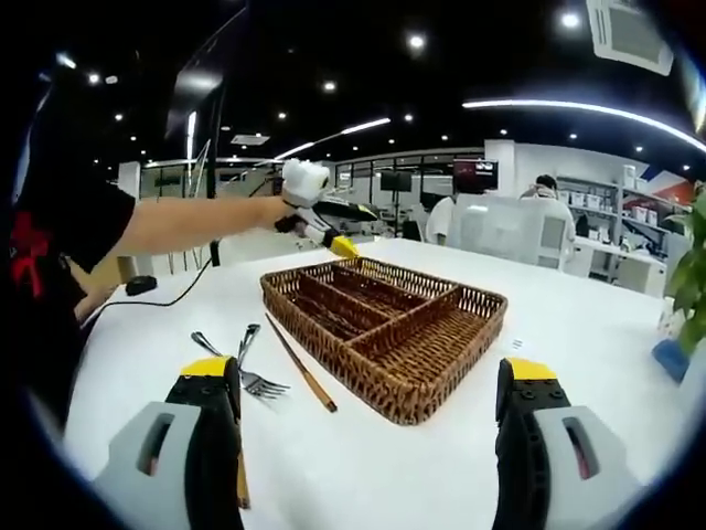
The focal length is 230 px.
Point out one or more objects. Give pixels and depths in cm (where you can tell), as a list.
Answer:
- loose forks (254, 380): 21.3 cm
- wicker tray (386, 320)
- bench (574, 320)

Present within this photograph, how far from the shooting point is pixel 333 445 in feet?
0.499

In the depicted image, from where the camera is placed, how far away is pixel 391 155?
18.559 ft

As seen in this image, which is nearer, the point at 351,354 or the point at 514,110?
the point at 351,354

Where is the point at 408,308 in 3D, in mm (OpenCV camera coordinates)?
(69, 81, 356)

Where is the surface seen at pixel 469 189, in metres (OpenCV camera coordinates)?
(1.406, -0.907, 2.820)

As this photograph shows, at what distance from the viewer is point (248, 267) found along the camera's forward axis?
0.601 metres

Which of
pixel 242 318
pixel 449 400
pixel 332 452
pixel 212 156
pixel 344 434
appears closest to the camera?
pixel 332 452

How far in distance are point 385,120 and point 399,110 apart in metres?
0.503

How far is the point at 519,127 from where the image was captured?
3528mm

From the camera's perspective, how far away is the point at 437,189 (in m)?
5.228

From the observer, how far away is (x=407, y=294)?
359 millimetres

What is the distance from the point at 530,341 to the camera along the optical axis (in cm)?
28.0

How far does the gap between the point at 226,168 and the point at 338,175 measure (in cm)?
295.8

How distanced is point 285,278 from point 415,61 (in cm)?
340.8

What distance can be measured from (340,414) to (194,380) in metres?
0.164

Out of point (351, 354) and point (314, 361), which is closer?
point (351, 354)

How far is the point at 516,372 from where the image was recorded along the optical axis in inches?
3.08
